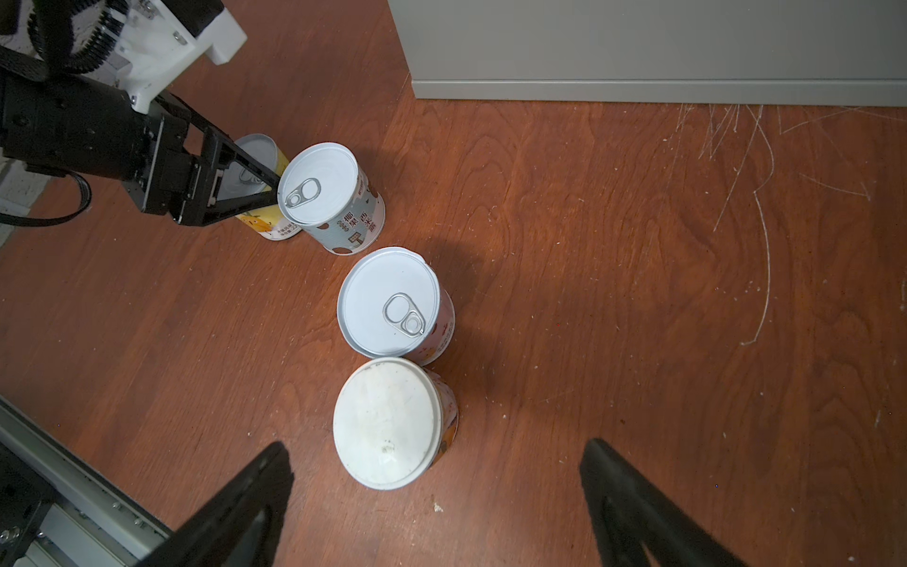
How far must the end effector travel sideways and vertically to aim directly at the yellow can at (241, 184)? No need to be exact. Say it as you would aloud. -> Seventeen centimetres to the left, three centimetres up
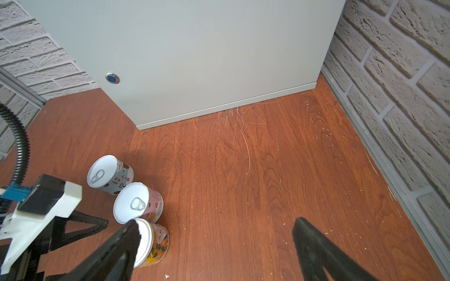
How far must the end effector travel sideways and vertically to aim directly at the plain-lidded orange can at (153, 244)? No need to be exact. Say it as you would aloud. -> Ten centimetres to the left, nineteen centimetres down
